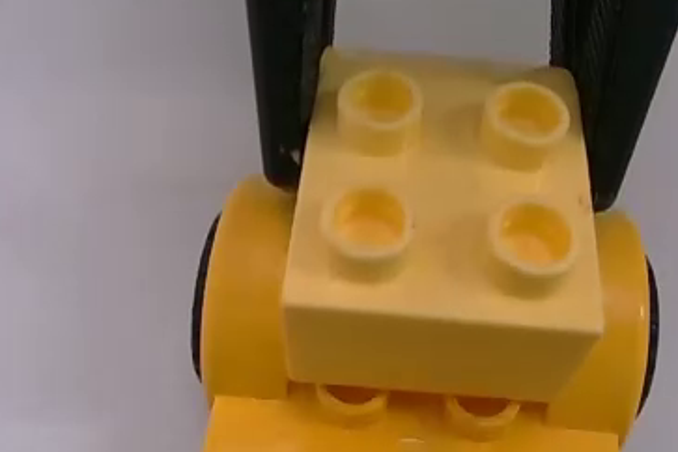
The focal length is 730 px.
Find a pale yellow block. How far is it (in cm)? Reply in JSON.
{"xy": [443, 346], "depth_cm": 7.5}
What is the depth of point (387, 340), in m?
0.07
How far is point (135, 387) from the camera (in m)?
0.12
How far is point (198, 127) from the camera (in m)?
0.15
